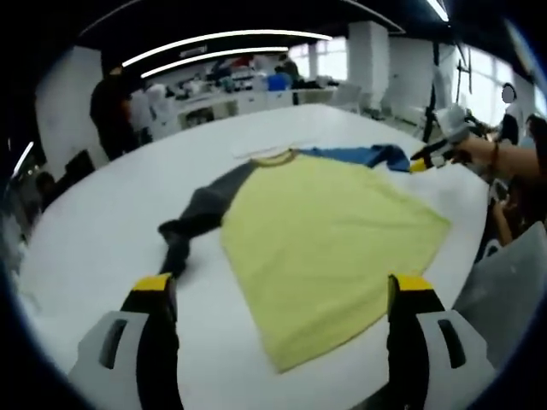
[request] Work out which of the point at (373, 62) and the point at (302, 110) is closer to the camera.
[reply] The point at (302, 110) is closer.
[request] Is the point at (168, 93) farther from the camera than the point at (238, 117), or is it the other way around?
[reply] The farther one is the point at (168, 93).
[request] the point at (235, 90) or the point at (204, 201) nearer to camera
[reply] The point at (204, 201), by the look of it.
